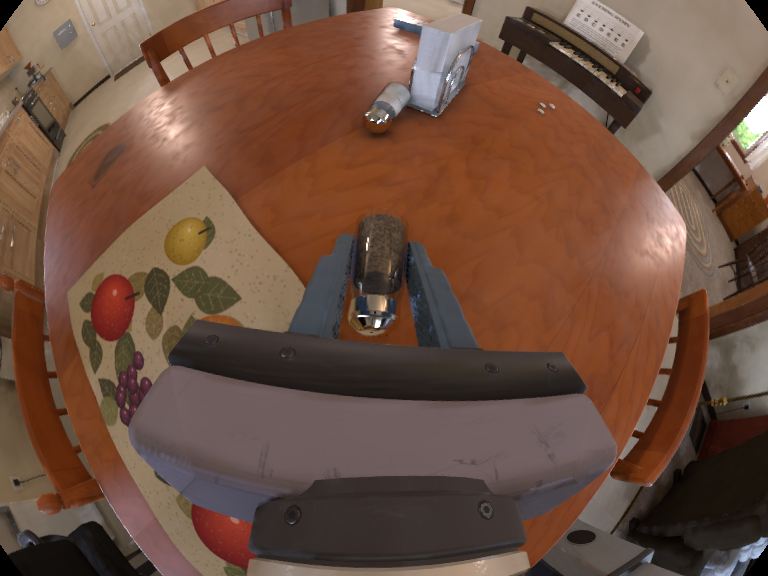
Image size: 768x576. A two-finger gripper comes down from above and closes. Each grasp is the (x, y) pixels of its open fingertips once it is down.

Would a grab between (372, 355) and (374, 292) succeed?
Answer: Yes

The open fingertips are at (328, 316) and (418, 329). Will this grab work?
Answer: Yes

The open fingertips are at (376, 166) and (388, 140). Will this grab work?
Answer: No

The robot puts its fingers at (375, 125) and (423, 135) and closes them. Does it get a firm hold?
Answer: No

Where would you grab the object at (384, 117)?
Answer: [[353, 122], [400, 131]]

